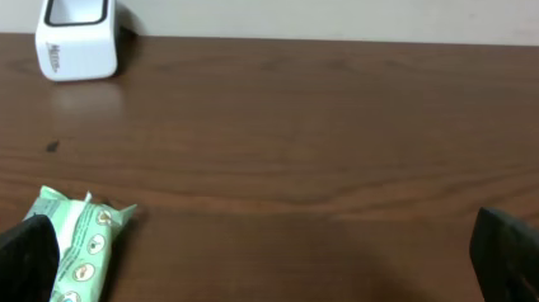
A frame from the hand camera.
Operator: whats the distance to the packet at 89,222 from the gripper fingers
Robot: about 21.5 cm
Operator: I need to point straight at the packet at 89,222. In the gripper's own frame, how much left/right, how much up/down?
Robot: 11.2 cm to the left and 11.7 cm down
